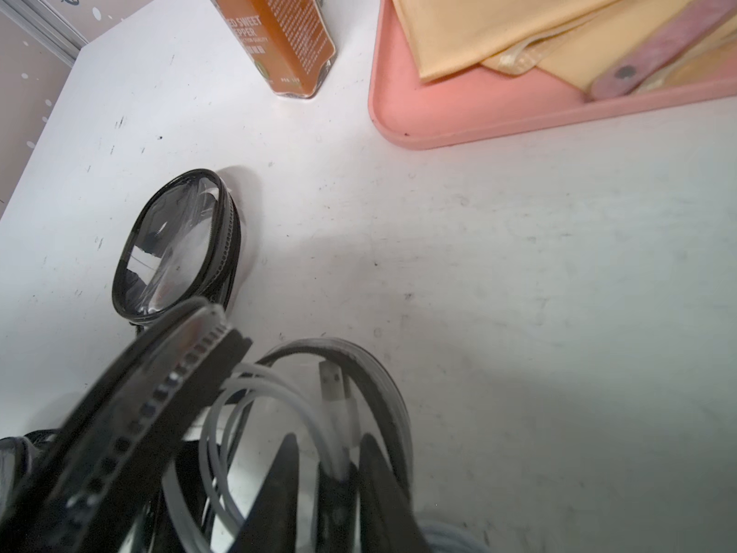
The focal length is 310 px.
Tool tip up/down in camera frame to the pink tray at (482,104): Up.
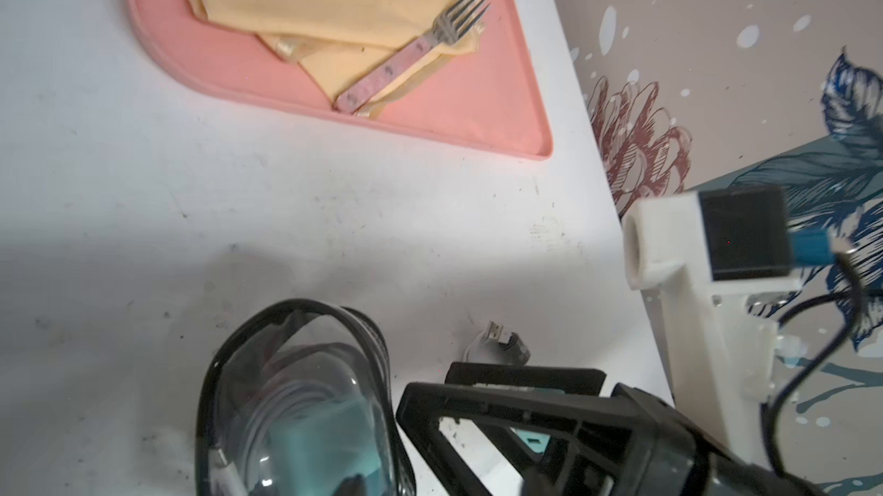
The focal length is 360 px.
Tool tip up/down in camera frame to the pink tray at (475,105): Up.
